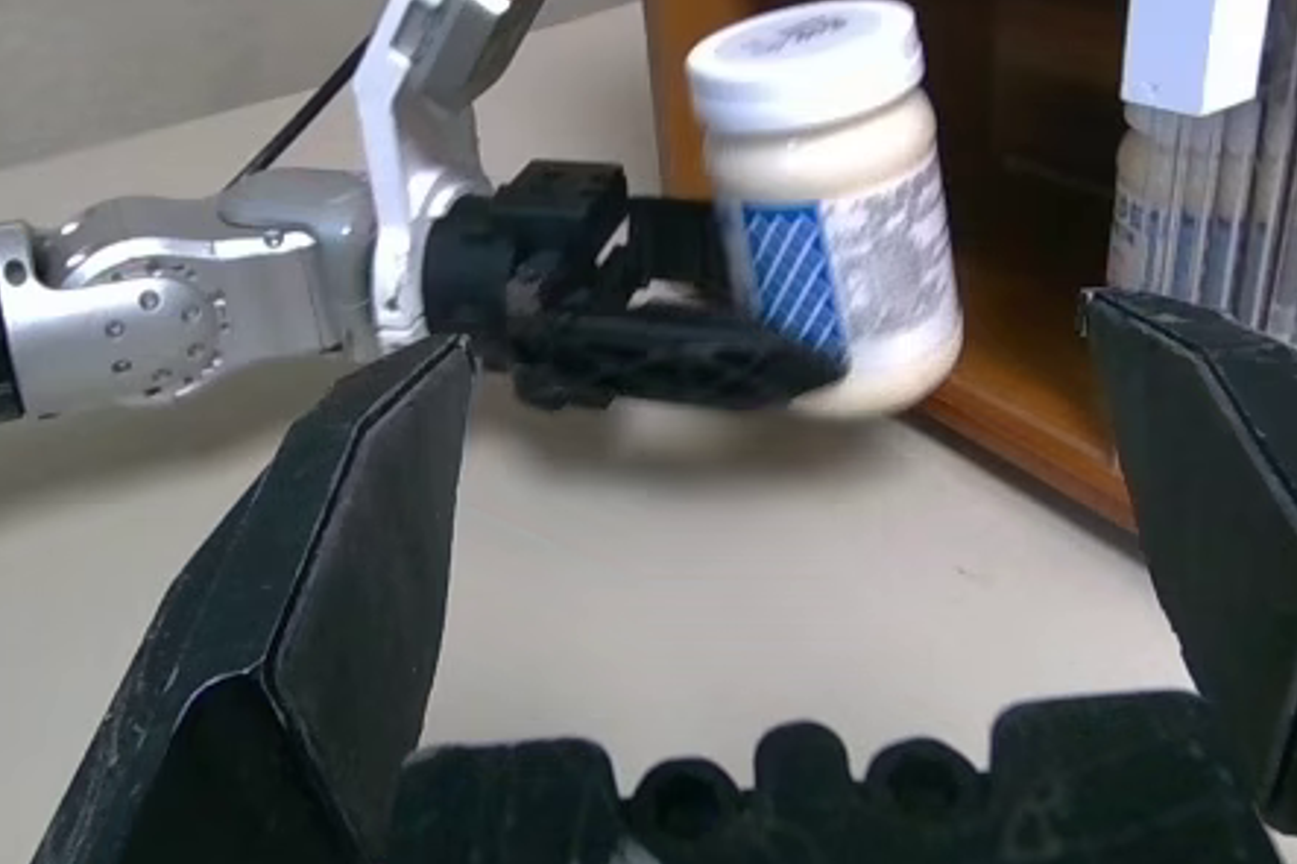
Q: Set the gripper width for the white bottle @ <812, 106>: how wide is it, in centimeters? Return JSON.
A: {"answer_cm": 5.2}
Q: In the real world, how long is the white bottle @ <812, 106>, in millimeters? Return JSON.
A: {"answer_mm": 103}
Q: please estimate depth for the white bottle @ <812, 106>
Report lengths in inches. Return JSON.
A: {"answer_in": 10.0}
